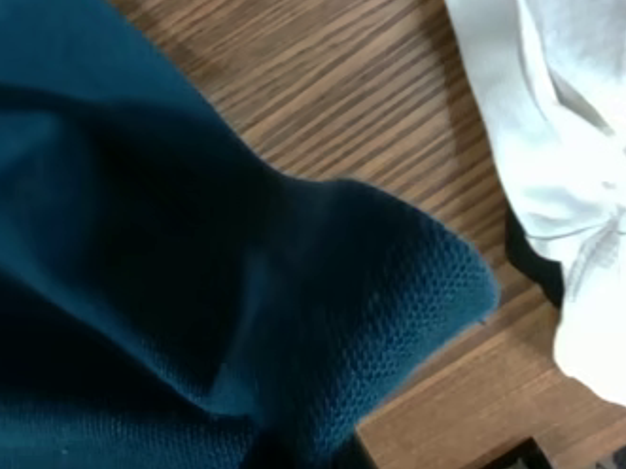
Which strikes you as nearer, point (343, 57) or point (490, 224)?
point (343, 57)

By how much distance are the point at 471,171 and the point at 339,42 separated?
6.7 centimetres

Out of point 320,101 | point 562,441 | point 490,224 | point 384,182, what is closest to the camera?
point 320,101

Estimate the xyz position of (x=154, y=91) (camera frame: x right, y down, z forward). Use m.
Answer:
(-0.042, -0.038, 0.163)

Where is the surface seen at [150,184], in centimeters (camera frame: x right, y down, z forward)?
(-4.6, -1.4, 17.4)

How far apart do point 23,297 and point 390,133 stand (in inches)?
4.68

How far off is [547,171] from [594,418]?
0.624ft

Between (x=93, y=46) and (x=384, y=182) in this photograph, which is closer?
(x=93, y=46)

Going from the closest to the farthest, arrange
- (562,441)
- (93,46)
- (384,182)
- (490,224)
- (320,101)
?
(93,46) → (320,101) → (384,182) → (490,224) → (562,441)

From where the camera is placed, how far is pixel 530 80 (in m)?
0.162

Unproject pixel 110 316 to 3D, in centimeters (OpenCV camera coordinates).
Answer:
(-5.4, 2.2, 16.5)

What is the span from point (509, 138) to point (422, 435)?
16.1 centimetres

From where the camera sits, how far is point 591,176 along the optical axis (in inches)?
6.89

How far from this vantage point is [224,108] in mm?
175

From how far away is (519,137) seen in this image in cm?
18.0

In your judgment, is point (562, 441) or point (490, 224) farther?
point (562, 441)

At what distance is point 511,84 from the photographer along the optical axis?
17.1 cm

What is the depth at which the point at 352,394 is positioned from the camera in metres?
0.084

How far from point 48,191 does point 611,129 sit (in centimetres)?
15.9

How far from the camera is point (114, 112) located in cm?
16.5

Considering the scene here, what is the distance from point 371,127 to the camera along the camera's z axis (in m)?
0.189

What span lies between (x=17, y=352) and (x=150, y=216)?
0.171 ft

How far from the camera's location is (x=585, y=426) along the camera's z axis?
31.5 cm
